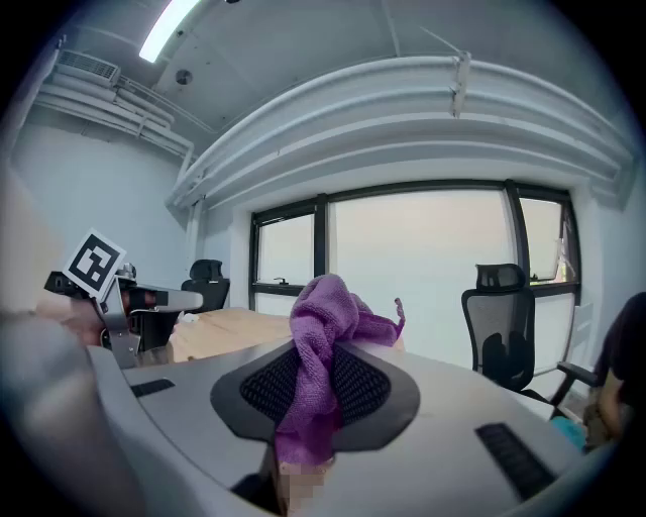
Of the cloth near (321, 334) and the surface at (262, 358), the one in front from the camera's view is the surface at (262, 358).
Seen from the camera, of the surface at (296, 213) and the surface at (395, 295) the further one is the surface at (296, 213).
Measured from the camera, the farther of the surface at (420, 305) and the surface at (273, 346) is the surface at (420, 305).
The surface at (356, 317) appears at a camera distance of 10.1 cm.
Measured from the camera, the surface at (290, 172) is 110.0 cm away.
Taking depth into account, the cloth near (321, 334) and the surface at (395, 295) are 115.7 cm apart.
